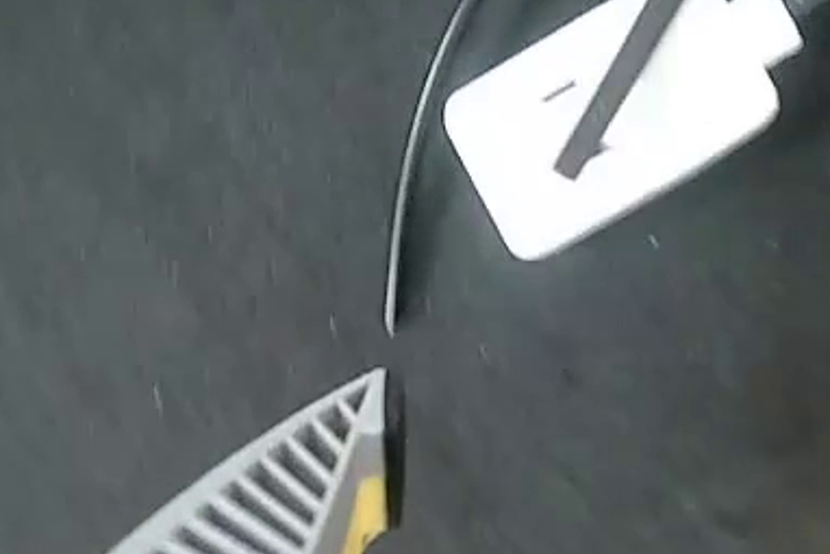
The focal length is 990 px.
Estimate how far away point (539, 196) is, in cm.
15.9
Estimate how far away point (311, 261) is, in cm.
19.1
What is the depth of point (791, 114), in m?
0.17
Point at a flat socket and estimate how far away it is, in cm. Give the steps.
Location: (620, 131)
Opposite edges: (475, 186), (787, 11)
Size in pixels = sqrt((787 - 475)^2 + (186 - 11)^2) = 358 px
Actual size ≈ 5.5 cm
Distance from the camera = focal length * actual size / size in pixels = 990 * 5.5 / 358 = 15.2 cm
